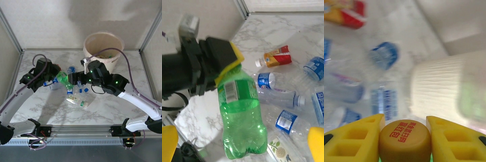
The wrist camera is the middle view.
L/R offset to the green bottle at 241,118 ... Left 0.2 centimetres
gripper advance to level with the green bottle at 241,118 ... 6.6 centimetres
